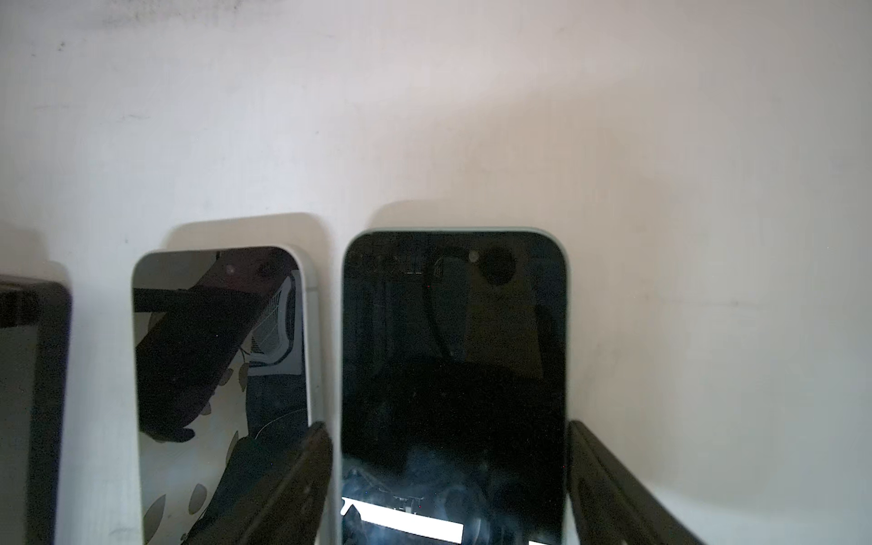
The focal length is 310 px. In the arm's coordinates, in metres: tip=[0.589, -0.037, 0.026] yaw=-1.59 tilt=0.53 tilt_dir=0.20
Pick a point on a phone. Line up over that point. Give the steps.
Phone: pixel (452, 441)
Spot straight below the gripper: (444, 437)
Gap right in the image ≈ 0.002 m
Gap up in the image ≈ -0.001 m
Image right, in the arm's axes = (cos(yaw), sin(yaw)) = (cos(-1.59), sin(-1.59)) = (-0.019, -1.000)
Image up, in the arm's axes = (-sin(yaw), cos(yaw)) = (1.000, -0.019)
Move = gap right * image right + gap up * image up = 0.002 * (-0.019, -1.000) + (-0.001) * (1.000, -0.019) = (-0.001, -0.002) m
Target = tip + move = (0.589, -0.037) + (-0.001, -0.002) = (0.588, -0.039) m
Length of the move = sqrt((-0.001)^2 + (-0.002)^2) = 0.002 m
Already lined up (within 0.02 m)? 0.002 < 0.02, so yes
